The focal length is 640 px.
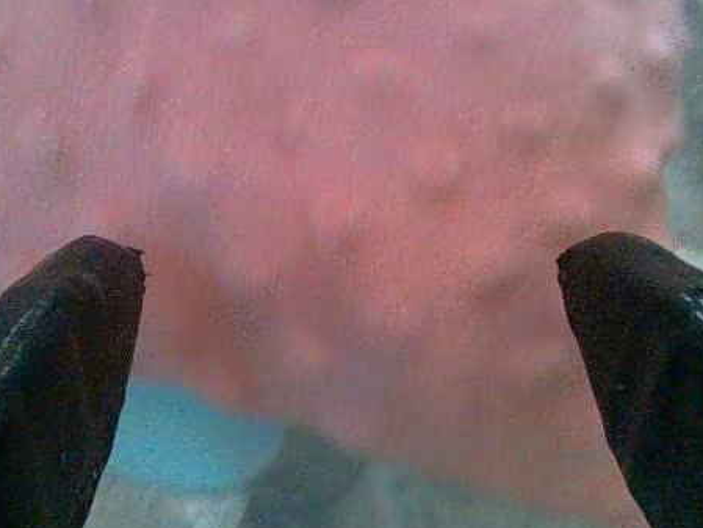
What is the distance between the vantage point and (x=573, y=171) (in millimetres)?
116

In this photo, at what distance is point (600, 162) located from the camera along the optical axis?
117 millimetres

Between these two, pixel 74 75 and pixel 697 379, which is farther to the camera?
pixel 74 75

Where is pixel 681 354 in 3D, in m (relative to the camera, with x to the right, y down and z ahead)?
(0.036, 0.010, 0.073)

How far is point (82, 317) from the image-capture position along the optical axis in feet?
0.244

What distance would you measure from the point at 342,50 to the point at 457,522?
388mm

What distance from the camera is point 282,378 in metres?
0.117

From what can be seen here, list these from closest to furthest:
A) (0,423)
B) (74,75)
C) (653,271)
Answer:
(0,423) → (653,271) → (74,75)

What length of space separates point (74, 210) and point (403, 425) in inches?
2.74

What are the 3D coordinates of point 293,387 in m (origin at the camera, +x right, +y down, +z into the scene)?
(-0.011, 0.022, 0.118)

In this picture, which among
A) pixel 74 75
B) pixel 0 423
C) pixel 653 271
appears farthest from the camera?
pixel 74 75

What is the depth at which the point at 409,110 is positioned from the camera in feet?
0.374

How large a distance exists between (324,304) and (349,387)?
0.016 metres

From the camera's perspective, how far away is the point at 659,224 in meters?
0.119

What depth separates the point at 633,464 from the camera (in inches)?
3.40

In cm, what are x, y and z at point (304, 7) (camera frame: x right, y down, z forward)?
(-0.8, -4.6, 11.2)

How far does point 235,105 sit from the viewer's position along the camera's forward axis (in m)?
0.110

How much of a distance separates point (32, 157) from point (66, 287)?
0.047 m

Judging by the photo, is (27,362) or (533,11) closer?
(27,362)

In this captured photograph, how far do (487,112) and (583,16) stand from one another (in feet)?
0.086

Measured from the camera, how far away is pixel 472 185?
114mm

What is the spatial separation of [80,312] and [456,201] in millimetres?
66

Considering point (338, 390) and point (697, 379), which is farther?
point (338, 390)
